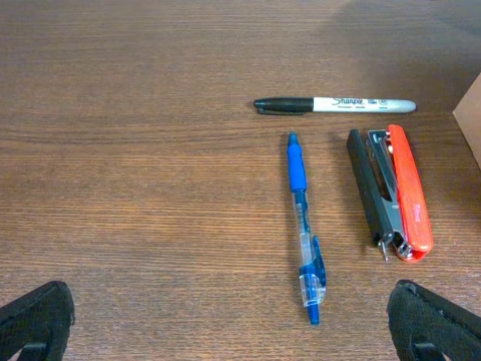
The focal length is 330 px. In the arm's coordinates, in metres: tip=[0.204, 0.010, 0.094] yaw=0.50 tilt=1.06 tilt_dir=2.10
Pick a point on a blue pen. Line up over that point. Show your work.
Blue pen: at (312, 267)
Where the gripper would land: (240, 349)
Gap right in the picture ≈ 0.045 m
Gap up in the picture ≈ 0.044 m
Picture right, in the arm's axes = (cos(yaw), sin(yaw)) = (cos(0.50), sin(0.50)) = (0.878, 0.479)
Picture up, in the arm's axes = (-sin(yaw), cos(yaw)) = (-0.479, 0.878)
Move = gap right · picture right + gap up · picture up = 0.045 · (0.878, 0.479) + 0.044 · (-0.479, 0.878) = (0.018, 0.060) m
Goal = tip + move = (0.204, 0.010) + (0.018, 0.060) = (0.222, 0.070) m
Distance to move = √(0.018² + 0.060²) = 0.063 m
Already lined up (within 0.02 m)? 0.063 ≥ 0.02, so no
